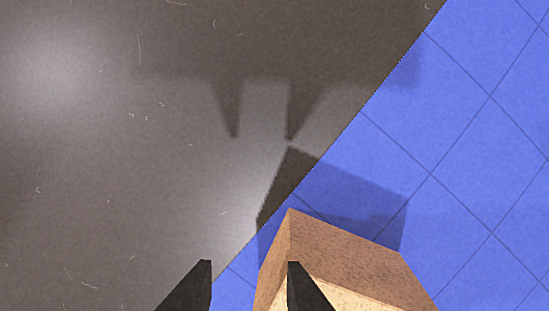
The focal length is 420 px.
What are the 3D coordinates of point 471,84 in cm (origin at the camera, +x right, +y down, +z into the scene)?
(11.1, -4.0, 21.7)

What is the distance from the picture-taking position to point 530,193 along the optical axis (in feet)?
0.735

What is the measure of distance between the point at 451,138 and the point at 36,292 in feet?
0.918

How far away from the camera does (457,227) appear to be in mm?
228

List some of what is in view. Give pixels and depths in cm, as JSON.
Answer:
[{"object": "box", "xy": [354, 291], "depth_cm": 14.6}]

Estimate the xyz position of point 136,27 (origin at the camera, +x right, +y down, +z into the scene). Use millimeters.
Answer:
(-77, -72, 219)

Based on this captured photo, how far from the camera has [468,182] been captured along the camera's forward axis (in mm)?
224

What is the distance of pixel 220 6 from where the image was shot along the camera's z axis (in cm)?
21.6

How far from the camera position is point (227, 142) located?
8.90 inches

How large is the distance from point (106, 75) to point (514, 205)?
0.828 ft

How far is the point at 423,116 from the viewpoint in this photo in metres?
0.220

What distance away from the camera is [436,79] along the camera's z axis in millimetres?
217

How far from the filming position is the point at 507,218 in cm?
22.7
